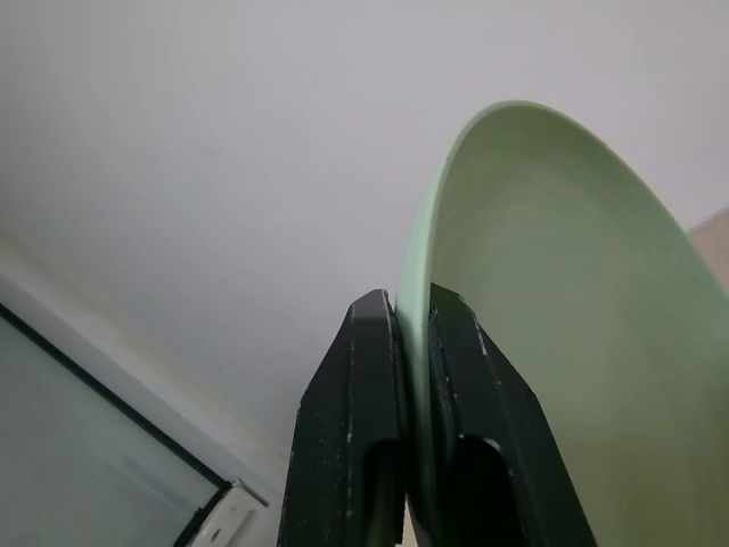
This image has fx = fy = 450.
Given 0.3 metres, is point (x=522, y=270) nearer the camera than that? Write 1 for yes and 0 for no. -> 1
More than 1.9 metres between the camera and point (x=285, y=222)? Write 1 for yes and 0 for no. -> 0
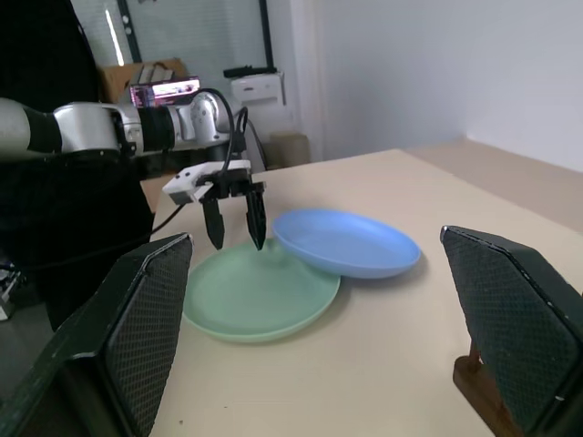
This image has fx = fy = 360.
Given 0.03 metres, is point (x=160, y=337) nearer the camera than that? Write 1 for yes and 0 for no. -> 0
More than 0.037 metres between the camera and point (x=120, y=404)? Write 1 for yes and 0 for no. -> 1
